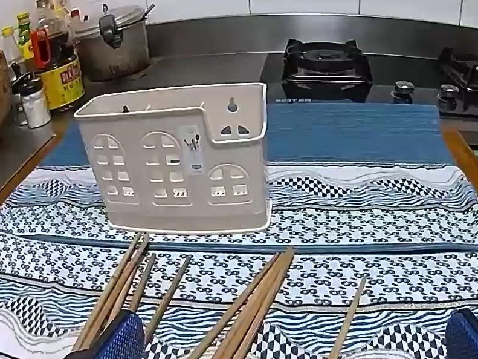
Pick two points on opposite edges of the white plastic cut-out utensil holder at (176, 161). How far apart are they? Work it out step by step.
True size ≈ 15.6 cm
Edges: (169, 87), (175, 233)
Apparent size = √((175 − 169)² + (233 − 87)²) = 146 px
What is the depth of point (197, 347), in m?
0.283
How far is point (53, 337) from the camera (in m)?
0.284
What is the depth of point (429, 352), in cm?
27.7
